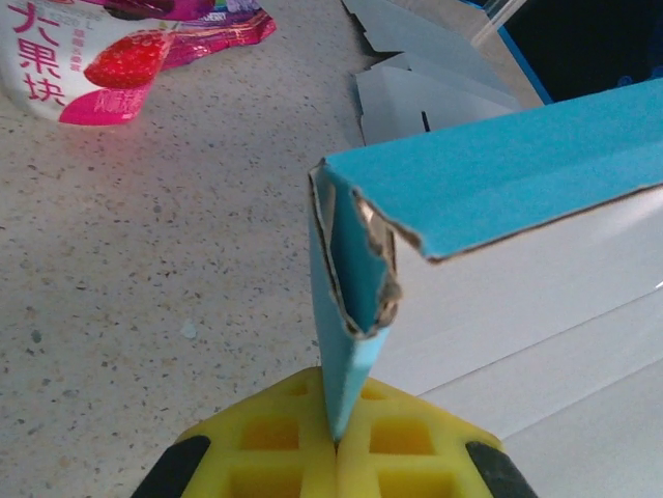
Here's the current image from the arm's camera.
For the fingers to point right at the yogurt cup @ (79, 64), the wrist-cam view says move up.
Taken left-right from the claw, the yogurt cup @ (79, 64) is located one hundred eighteen millimetres to the left.
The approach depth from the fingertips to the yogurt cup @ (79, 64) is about one hundred twenty-nine millimetres.
